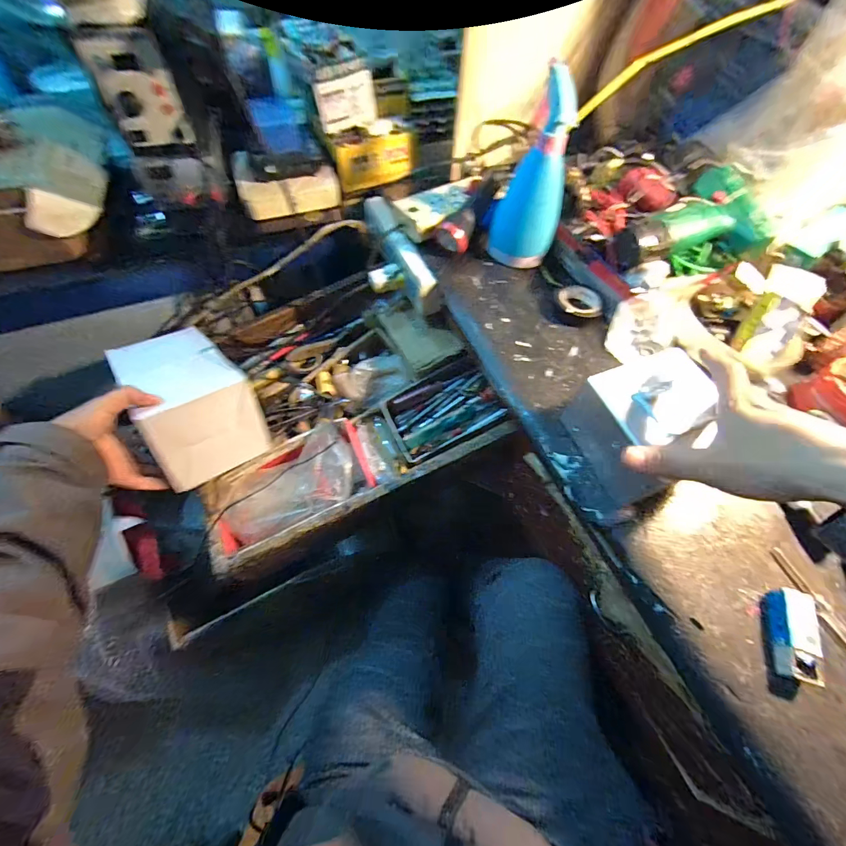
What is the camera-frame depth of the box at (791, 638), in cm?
31.7
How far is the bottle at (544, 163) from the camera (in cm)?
48.2
